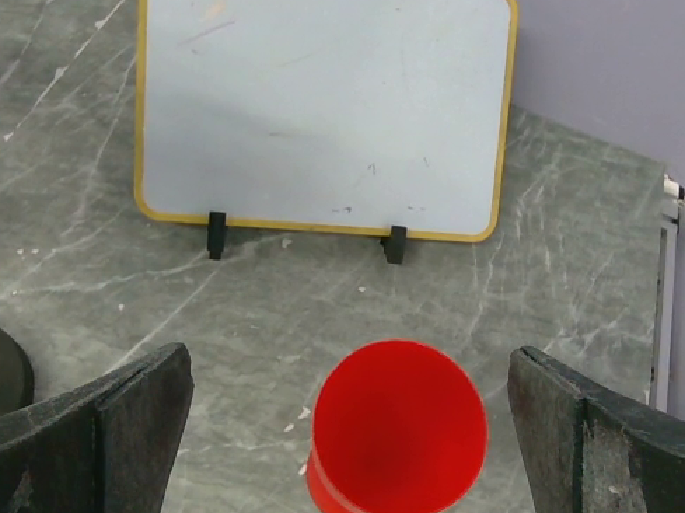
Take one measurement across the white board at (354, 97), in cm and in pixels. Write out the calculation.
Physical size: about 29.8 cm
Endpoints: (138, 83), (507, 108)
Size in pixels = sqrt((507 - 138)^2 + (108 - 83)^2) = 370 px
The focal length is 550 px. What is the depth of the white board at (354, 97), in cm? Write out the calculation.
Depth = focal length * physical size / size in pixels = 550 * 29.8 / 370 = 44.3 cm
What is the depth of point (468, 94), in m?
0.460
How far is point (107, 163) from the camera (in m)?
0.478
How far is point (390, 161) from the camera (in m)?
0.458
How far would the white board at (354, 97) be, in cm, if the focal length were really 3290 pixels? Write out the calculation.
Depth = focal length * physical size / size in pixels = 3290 * 29.8 / 370 = 265.0 cm
